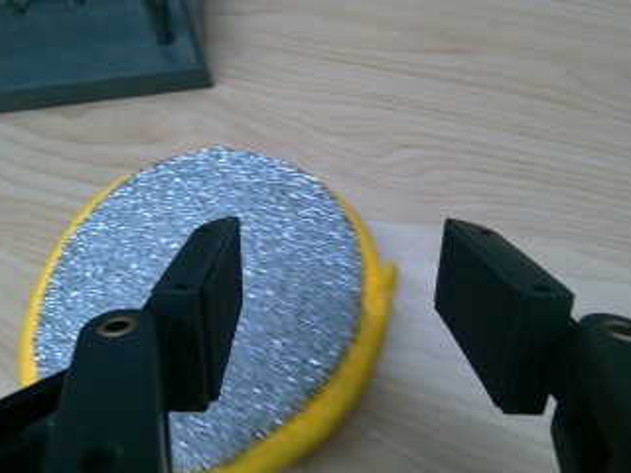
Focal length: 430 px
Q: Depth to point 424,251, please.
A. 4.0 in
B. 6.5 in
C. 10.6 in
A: B
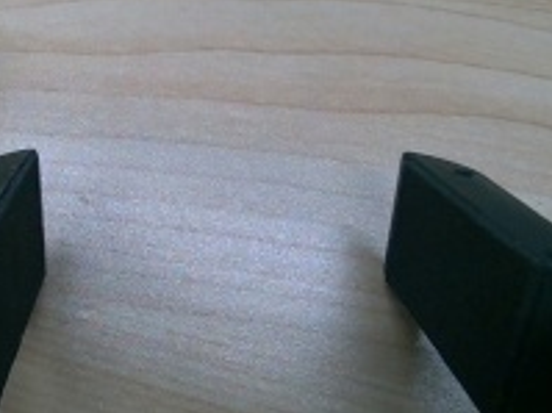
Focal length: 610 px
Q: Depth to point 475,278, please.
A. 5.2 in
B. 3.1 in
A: B
